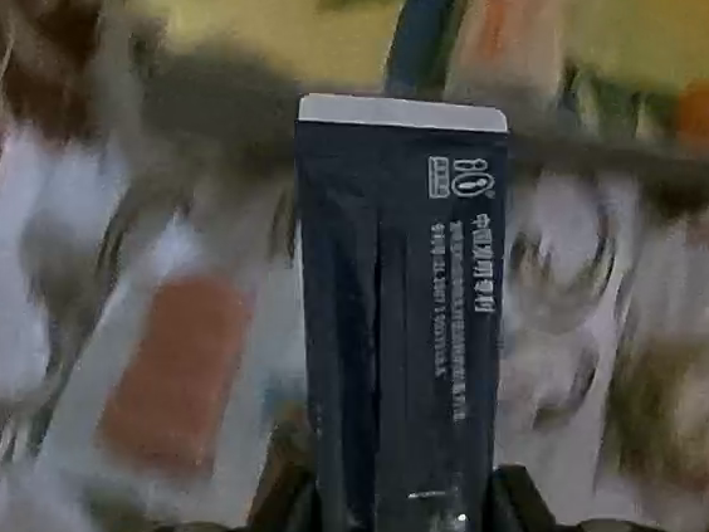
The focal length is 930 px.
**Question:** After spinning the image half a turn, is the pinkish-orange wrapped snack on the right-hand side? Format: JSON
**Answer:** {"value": "yes"}

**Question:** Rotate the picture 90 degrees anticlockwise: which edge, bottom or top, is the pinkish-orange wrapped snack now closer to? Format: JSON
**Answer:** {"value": "bottom"}

